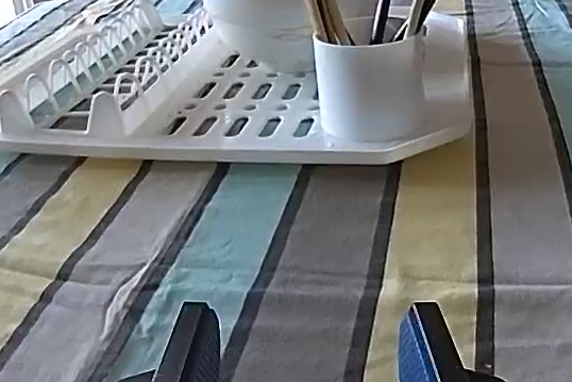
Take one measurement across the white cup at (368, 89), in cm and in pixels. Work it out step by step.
True size ≈ 6.4 cm
Edges: (318, 92), (425, 87)
Size in pixels = √((425 − 318)² + (92 − 87)²) = 107 px
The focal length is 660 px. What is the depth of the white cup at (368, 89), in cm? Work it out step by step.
Distance from the camera = focal length × true size ÷ size in pixels = 660 × 6.4 ÷ 107 = 39.5 cm
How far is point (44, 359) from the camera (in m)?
0.26
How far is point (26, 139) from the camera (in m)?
0.42
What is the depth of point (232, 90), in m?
0.50
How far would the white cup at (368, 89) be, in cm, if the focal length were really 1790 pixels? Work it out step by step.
Distance from the camera = focal length × true size ÷ size in pixels = 1790 × 6.4 ÷ 107 = 107.1 cm
